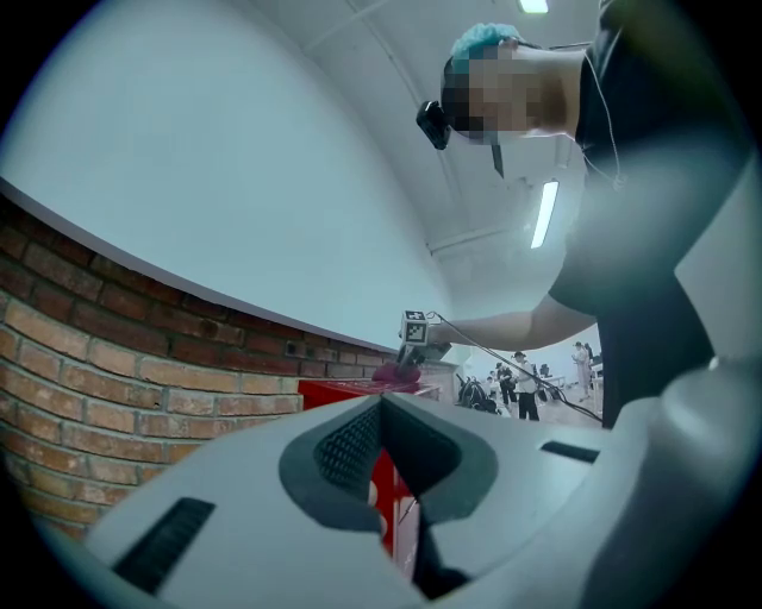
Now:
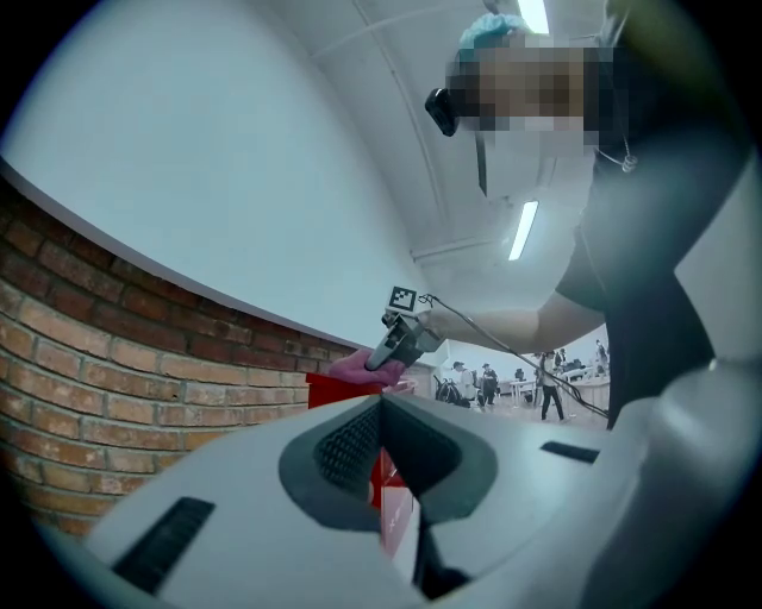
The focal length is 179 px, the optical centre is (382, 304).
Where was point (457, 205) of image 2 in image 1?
[473, 191]
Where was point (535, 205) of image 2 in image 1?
[555, 185]
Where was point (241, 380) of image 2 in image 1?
[232, 386]
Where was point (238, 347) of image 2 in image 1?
[229, 350]
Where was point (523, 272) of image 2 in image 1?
[546, 260]
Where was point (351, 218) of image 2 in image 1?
[358, 205]
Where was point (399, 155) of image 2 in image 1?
[406, 141]
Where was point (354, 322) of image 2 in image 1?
[365, 319]
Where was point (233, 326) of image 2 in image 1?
[223, 325]
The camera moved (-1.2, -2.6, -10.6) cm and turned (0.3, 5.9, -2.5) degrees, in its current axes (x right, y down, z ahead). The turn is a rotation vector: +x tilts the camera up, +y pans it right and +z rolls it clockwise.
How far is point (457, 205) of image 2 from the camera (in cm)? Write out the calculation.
In image 1: (473, 191)
Lens distortion: too large to triangulate
Depth by eye ~ 189.7 cm
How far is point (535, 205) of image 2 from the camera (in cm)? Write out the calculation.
In image 1: (555, 185)
Lens distortion: too large to triangulate
Depth by eye ~ 144.1 cm
